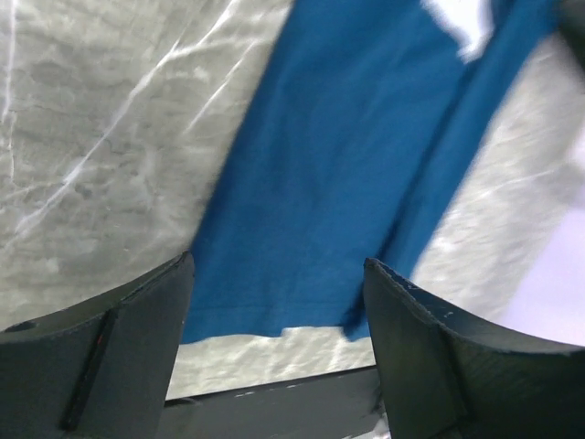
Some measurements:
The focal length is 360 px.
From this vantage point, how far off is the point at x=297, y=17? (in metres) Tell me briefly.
Around 0.191 m.
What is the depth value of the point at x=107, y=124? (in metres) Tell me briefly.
Looks like 0.161 m.
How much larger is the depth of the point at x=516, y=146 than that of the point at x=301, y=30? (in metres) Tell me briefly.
0.227 m farther.
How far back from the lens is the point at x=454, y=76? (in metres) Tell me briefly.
It's roughly 0.292 m from the lens.
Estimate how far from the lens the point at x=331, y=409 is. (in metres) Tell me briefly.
0.422 m, roughly.
